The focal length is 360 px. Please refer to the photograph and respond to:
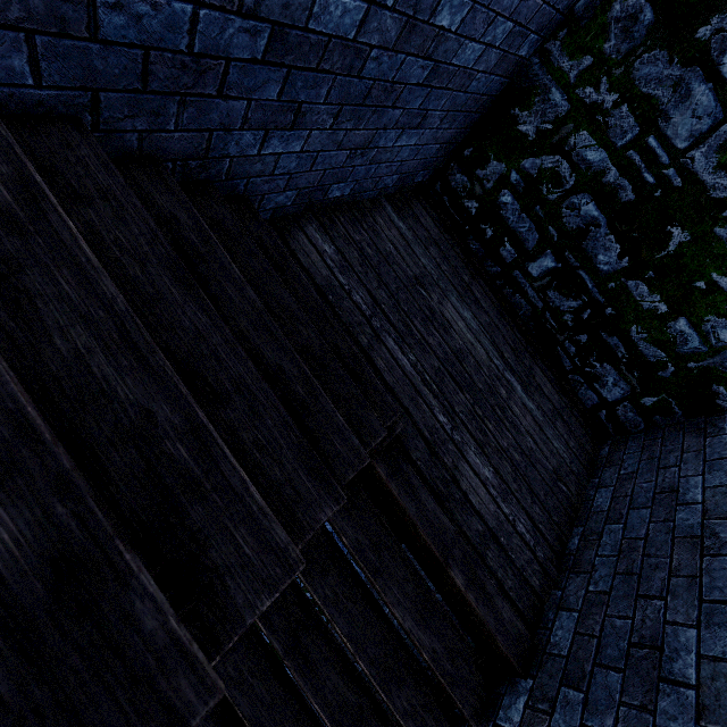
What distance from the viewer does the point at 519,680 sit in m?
2.62

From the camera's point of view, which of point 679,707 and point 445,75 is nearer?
point 679,707

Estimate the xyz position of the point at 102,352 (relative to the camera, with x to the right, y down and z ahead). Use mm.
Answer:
(-752, -31, 1048)

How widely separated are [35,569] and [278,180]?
8.87 ft

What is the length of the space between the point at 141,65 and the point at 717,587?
426 cm

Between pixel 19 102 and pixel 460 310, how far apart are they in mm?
3631

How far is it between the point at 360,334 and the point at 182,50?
2.06m

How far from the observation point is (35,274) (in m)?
1.04

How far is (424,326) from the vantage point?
11.9 feet

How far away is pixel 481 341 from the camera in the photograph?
405 cm

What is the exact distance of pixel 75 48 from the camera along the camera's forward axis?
1311mm

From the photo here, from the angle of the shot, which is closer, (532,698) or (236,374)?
(236,374)

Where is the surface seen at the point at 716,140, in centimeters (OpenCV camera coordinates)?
(291, -184, 299)

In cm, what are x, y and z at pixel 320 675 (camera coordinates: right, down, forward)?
(-29, 212, 248)

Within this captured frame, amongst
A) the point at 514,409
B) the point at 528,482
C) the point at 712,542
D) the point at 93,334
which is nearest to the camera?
the point at 93,334

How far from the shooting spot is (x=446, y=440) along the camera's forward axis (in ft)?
10.4

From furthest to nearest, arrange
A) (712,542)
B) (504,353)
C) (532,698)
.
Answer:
(504,353)
(712,542)
(532,698)

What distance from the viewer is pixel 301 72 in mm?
2006

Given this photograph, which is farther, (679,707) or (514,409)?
(514,409)

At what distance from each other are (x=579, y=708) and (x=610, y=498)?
198cm

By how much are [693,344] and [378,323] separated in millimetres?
3209

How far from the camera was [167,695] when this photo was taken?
2.31 feet

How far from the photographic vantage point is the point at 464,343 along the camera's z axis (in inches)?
152
